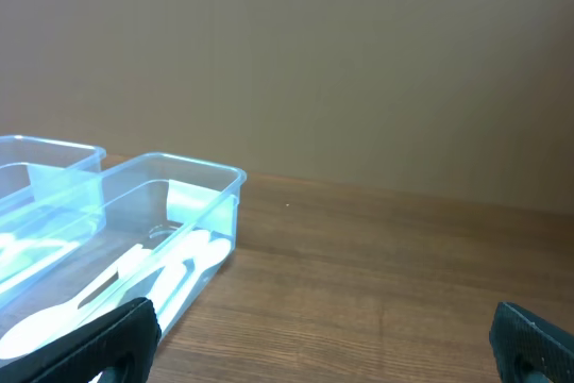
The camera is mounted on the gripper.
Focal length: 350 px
[INFO] distance from fingertips to the white spoon seen at (28,335): 31.8 centimetres
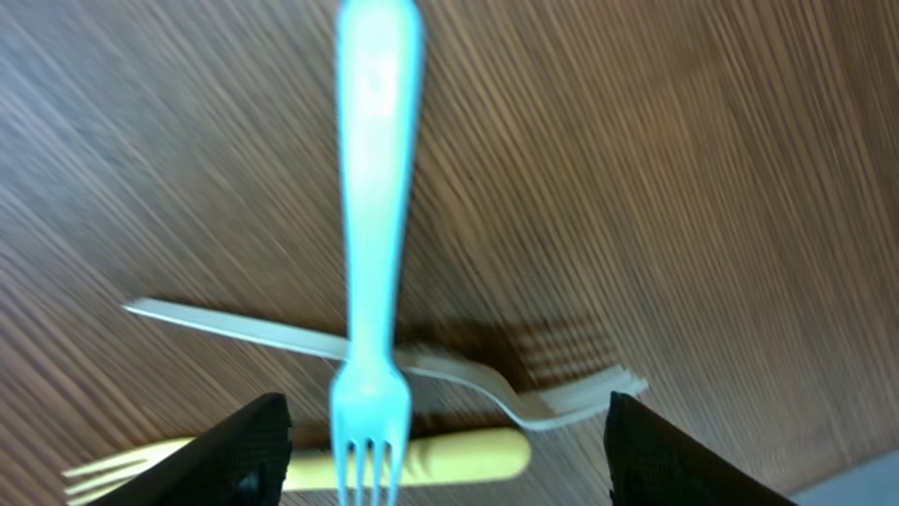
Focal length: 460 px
[INFO] distance from fingertips to the blue handle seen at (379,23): 9.8 centimetres
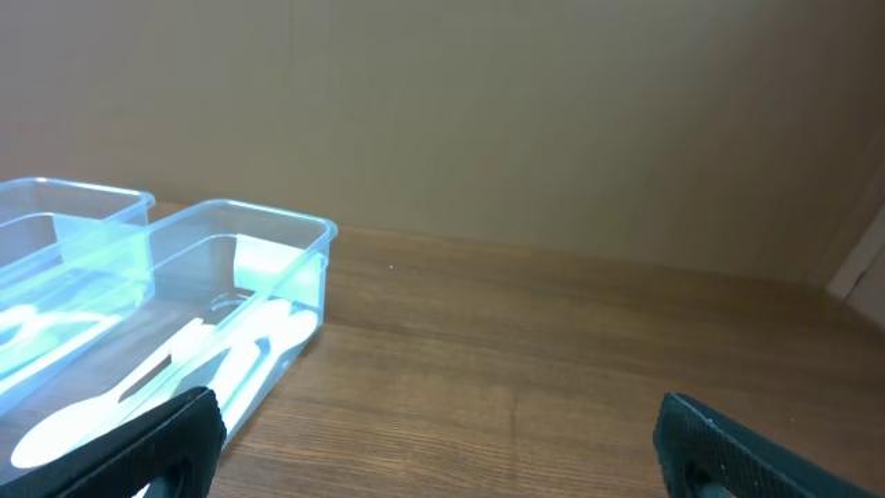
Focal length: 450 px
[INFO] distance from fingertips to the white spoon seen at (53,436): 31.9 centimetres
